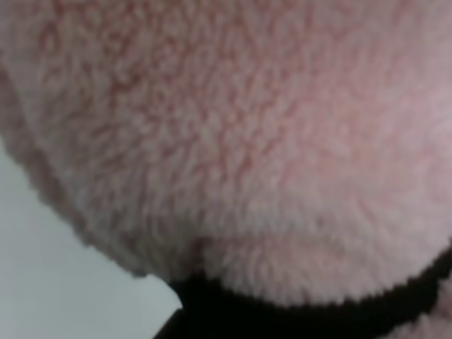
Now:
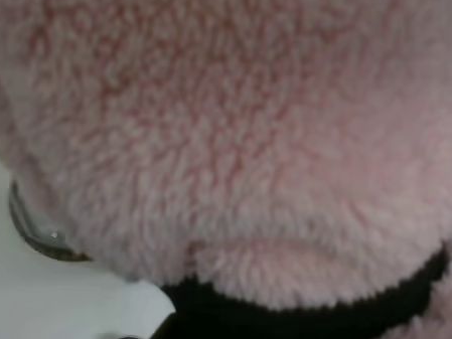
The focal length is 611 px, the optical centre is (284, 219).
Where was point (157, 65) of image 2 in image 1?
moved
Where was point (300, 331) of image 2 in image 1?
moved
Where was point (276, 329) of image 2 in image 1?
moved
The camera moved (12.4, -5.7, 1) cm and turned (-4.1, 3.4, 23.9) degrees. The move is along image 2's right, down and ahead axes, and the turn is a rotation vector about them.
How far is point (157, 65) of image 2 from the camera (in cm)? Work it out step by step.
Same point in image 1: it moved, so can't triangulate
Estimated depth ≈ 8.1 cm
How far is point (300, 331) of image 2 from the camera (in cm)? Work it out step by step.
Same point in image 1: it moved, so can't triangulate
Estimated depth ≈ 9.1 cm
